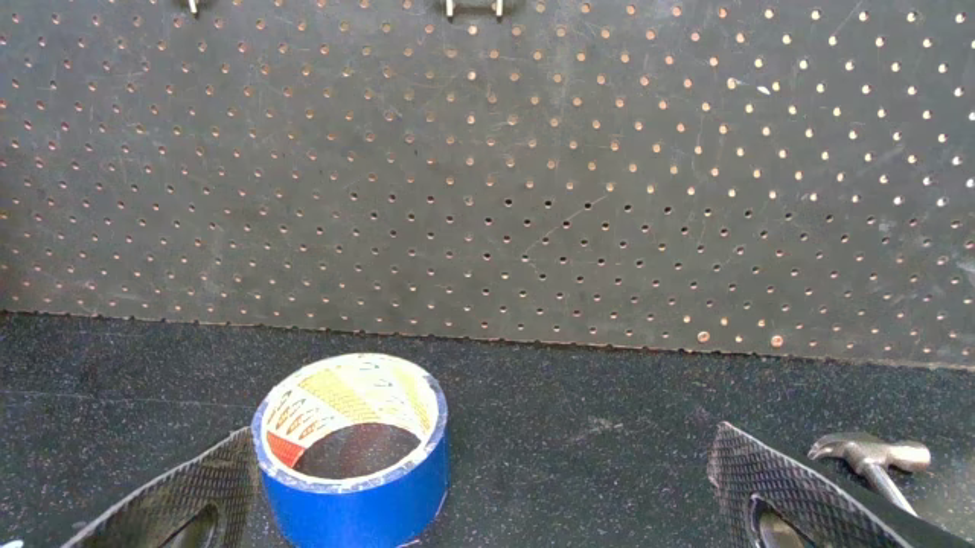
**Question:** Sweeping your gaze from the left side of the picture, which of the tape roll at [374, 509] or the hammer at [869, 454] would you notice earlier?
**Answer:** the tape roll

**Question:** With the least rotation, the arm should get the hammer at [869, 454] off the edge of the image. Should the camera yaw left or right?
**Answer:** left

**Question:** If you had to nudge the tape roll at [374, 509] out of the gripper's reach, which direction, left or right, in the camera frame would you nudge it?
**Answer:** left

